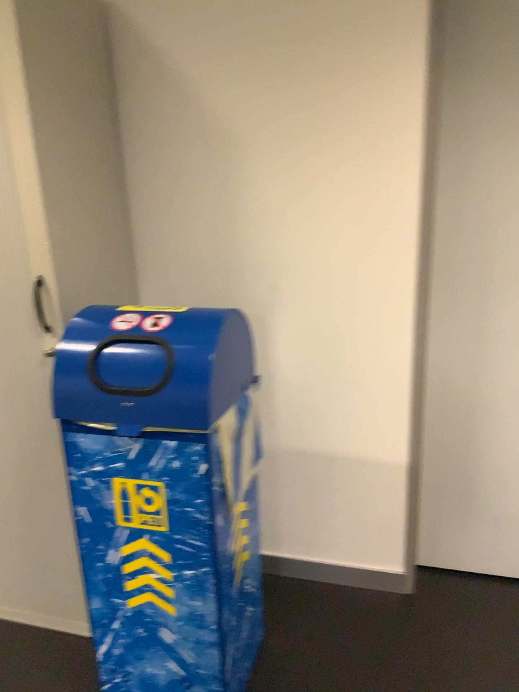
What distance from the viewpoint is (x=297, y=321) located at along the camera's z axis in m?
1.79

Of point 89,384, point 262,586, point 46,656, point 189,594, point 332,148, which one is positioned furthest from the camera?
point 262,586

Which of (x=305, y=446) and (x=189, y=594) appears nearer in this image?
(x=189, y=594)

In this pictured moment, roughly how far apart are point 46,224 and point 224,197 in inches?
21.2

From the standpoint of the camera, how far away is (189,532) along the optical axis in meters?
1.32

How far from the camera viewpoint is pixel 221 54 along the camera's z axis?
5.27 feet

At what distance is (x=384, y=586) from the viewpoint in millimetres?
1971

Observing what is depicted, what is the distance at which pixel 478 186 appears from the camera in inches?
65.4

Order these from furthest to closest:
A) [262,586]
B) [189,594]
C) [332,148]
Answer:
[262,586]
[332,148]
[189,594]

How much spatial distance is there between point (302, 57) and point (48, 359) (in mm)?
1081

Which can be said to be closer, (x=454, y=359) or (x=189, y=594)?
(x=189, y=594)

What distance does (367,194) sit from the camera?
1625 millimetres

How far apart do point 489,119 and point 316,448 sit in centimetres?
112

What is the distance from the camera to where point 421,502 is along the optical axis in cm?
201

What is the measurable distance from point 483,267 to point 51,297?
4.07 ft

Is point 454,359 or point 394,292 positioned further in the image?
point 454,359

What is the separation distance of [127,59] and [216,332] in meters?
0.96

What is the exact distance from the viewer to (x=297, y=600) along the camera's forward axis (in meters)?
1.95

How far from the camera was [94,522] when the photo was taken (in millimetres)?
1393

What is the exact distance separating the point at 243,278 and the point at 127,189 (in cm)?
46

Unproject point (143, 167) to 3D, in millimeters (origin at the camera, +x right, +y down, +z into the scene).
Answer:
(-357, -530, 1780)

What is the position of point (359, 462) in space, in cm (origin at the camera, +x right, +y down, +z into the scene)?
(33, 41, 188)

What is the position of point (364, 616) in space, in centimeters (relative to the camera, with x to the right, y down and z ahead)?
(35, 90, 187)
